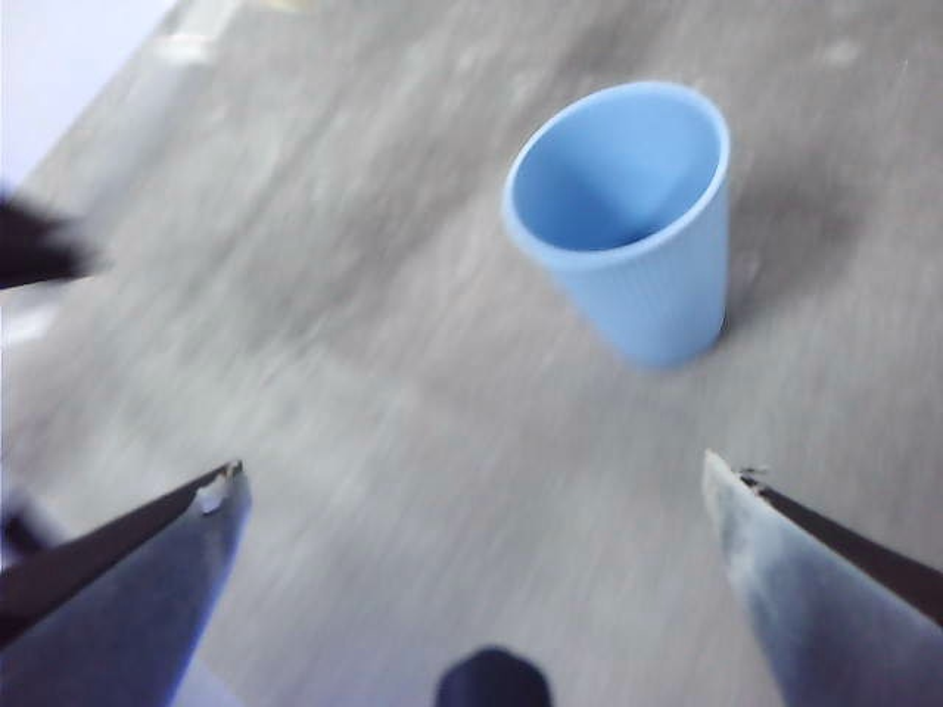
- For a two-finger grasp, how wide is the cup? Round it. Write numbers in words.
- Eight centimetres
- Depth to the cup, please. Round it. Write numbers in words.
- Twenty-nine centimetres
